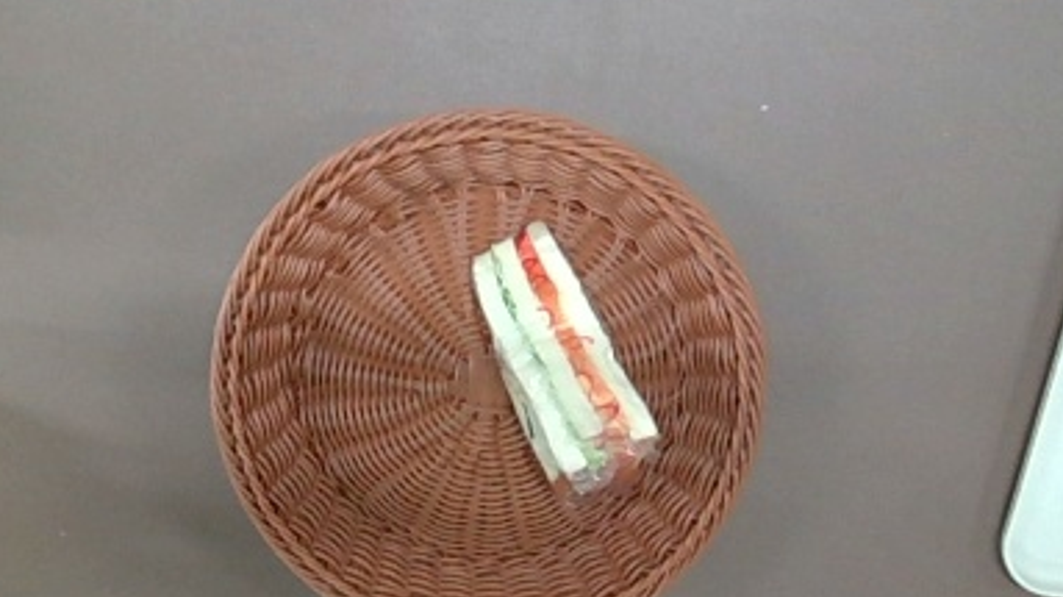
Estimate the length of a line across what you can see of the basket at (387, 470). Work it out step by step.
True size ≈ 29.1 cm
Opposite edges: (212, 379), (764, 379)
Size in the image = 764 - 212 = 552 px
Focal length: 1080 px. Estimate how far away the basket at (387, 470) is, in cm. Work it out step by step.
Depth = focal length * true size / size in the image = 1080 * 29.1 / 552 = 56.9 cm
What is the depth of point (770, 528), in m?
0.639
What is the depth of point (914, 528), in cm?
63.6
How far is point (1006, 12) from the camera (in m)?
0.564
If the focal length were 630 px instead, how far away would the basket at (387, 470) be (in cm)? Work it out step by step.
Depth = focal length * true size / size in the image = 630 * 29.1 / 552 = 33.2 cm
